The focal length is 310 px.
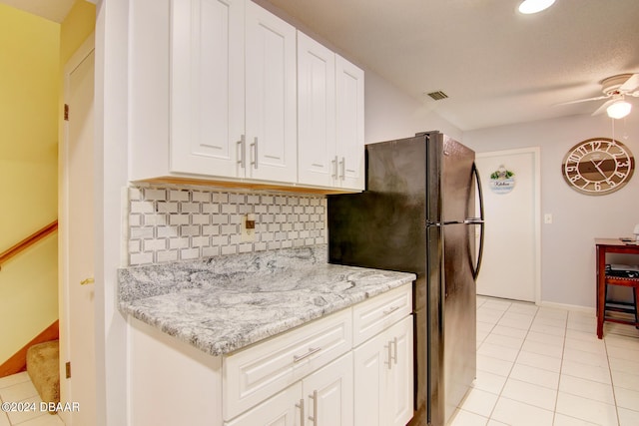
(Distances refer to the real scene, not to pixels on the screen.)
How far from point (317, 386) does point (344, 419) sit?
0.27 meters

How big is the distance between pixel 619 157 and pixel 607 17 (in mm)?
2389

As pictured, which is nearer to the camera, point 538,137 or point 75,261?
point 75,261

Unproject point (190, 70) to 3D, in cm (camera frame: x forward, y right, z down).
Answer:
(111, -46, -50)

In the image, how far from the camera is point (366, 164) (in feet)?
6.49

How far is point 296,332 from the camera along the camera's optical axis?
1.04m

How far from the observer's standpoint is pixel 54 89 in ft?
8.67

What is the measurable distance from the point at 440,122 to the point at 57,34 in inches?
159

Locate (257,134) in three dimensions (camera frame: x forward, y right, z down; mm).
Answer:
(1316, -262, -331)

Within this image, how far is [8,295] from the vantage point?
7.77 ft

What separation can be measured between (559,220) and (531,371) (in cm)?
238

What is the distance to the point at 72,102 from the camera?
67.1 inches

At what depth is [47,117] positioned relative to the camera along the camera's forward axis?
8.54ft

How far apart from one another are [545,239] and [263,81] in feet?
14.1

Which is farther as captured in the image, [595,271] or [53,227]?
[595,271]

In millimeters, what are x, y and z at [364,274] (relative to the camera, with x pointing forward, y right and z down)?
(1727, 250, 340)

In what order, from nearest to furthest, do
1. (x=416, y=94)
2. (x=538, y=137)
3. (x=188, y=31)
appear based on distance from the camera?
(x=188, y=31)
(x=416, y=94)
(x=538, y=137)

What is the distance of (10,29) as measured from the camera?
8.00 ft

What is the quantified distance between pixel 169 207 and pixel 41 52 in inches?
95.4

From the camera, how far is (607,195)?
3.69 m

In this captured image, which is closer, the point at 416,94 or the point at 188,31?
the point at 188,31

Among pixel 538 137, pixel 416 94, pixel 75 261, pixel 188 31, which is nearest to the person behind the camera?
pixel 188 31

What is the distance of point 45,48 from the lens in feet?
8.48
